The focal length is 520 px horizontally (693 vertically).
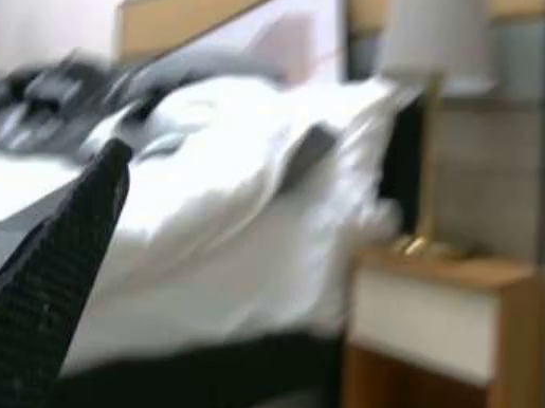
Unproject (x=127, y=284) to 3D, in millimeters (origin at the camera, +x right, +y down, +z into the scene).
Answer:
(-222, 93, 864)

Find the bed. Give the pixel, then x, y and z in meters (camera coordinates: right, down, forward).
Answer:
(200, 220), at (-0.122, 0.020, 0.939)

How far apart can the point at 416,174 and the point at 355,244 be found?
28.7 cm

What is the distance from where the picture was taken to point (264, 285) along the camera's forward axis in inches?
42.58

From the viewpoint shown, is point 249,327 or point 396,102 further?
point 396,102

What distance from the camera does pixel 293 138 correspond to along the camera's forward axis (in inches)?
44.70

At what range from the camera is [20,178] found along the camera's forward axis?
2.645 feet

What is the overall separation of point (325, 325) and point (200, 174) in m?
0.419

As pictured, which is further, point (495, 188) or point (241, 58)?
point (241, 58)

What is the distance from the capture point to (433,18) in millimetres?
1129

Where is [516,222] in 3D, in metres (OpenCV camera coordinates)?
(0.619, 0.038, 1.231)

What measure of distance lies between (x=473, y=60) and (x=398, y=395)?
0.721m

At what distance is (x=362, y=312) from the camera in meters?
1.219

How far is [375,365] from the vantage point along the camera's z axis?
1.340 metres

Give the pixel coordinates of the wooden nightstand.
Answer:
(442,367)

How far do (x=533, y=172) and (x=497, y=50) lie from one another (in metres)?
0.262

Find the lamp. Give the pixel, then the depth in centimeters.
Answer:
[436, 25], 112.7 centimeters

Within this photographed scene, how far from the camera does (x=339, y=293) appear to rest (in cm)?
121.6

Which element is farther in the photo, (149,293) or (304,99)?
(304,99)

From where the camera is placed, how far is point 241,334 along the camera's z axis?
1.031 m
